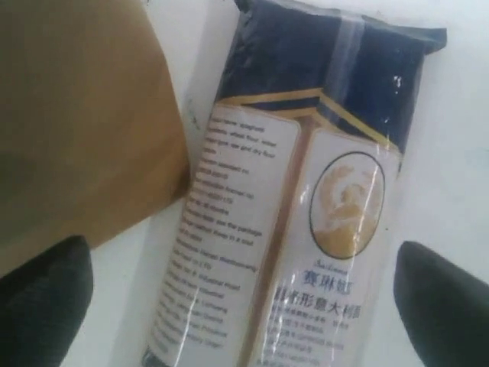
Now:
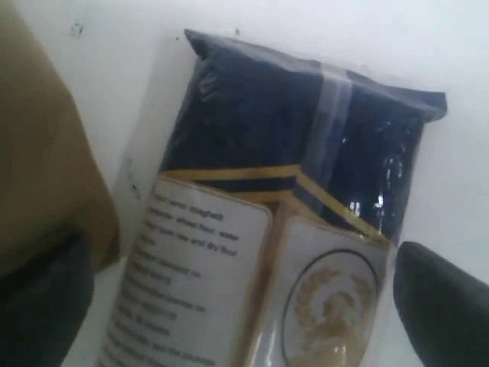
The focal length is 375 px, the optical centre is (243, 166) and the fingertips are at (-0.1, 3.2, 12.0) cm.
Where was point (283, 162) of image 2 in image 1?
[309, 86]
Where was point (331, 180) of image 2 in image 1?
[347, 98]
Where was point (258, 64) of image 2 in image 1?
[288, 10]
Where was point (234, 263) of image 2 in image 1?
[273, 163]
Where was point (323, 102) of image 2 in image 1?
[341, 37]
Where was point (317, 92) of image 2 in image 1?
[336, 30]
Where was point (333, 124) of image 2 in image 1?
[348, 54]
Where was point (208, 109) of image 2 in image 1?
[250, 49]
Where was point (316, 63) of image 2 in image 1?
[337, 10]
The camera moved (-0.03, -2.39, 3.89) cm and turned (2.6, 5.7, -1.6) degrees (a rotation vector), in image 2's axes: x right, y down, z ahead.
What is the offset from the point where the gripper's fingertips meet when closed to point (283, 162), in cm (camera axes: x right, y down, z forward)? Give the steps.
Same point in image 1: (309, 86)
Lens distortion: small
Corrected for the turn = (309, 86) rotated by (-2.6, -5.7, 1.6) degrees = (273, 106)
Disparity in y = 106 - 162 = -56 px
Pixels from centre = 106 - 166 = -60 px
Depth = (focal length * move down - pixels from centre * move ahead) / disparity = (375 * (-2.39) - (-60) * 3.89) / (-56) = (-896.25 - (-233.4)) / (-56) = -662.85 / (-56) = 11.8 cm
Right of the camera = (x - centre x) * depth / focal length = (283 - 243) * 11.8 / 375 = 1.3 cm
Down from the camera = (y - centre y) * depth / focal length = (162 - 166) * 11.8 / 375 = -0.1 cm
From the fingertips = (right, down, depth) - fingertips = (1.3, -0.1, 11.8) - (-0.1, 3.2, 12.0) = (1.4, -3.3, -0.2) cm
Between the fingers? no
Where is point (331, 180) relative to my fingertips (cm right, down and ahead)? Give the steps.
Same point in image 1: (347, 98)
Lens distortion: small
Corrected for the turn = (347, 98) rotated by (-2.6, -5.7, 1.6) degrees = (309, 119)
Disparity in y = 119 - 180 = -61 px
Pixels from centre = 119 - 166 = -47 px
Depth = (focal length * move down - pixels from centre * move ahead) / disparity = (375 * (-2.39) - (-47) * 3.89) / (-61) = (-896.25 - (-182.83)) / (-61) = -713.42 / (-61) = 11.7 cm
Right of the camera = (x - centre x) * depth / focal length = (331 - 243) * 11.7 / 375 = 2.7 cm
Down from the camera = (y - centre y) * depth / focal length = (180 - 166) * 11.7 / 375 = 0.4 cm
From the fingertips = (right, down, depth) - fingertips = (2.7, 0.4, 11.7) - (-0.1, 3.2, 12.0) = (2.8, -2.8, -0.3) cm
Between the fingers? no
